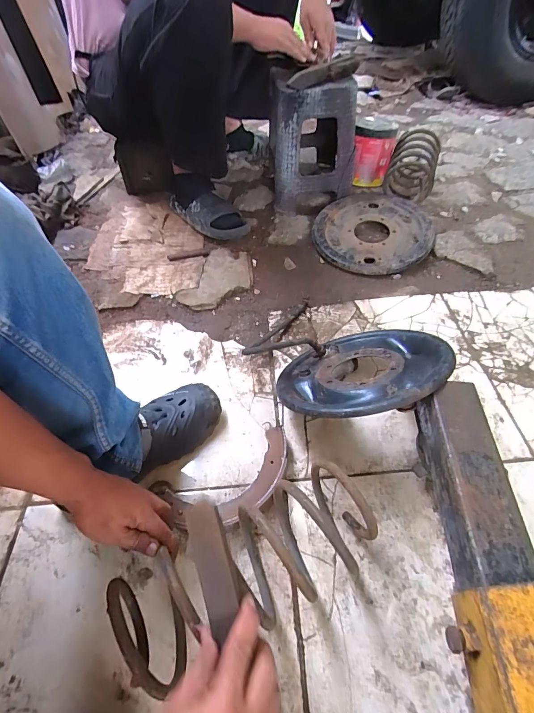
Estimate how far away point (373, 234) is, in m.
0.924
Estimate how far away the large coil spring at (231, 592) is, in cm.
43.3
